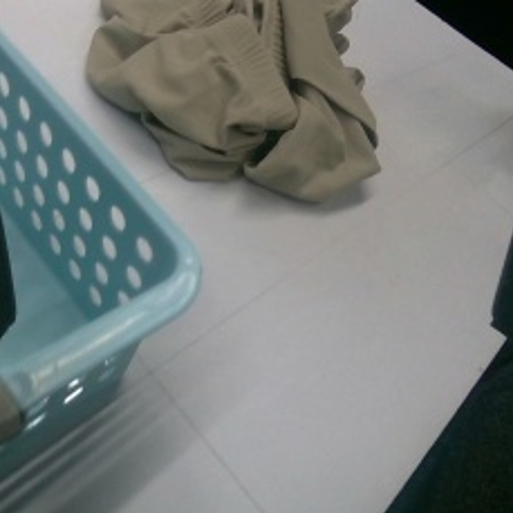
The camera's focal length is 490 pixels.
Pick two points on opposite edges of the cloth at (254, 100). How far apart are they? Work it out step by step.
Physical size ≈ 16.2 cm
Edge pixels: (108, 100), (364, 100)
Size in the image = 364 - 108 = 256 px
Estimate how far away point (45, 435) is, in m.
0.179
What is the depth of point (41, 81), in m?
0.169
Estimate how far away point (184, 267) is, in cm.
14.2
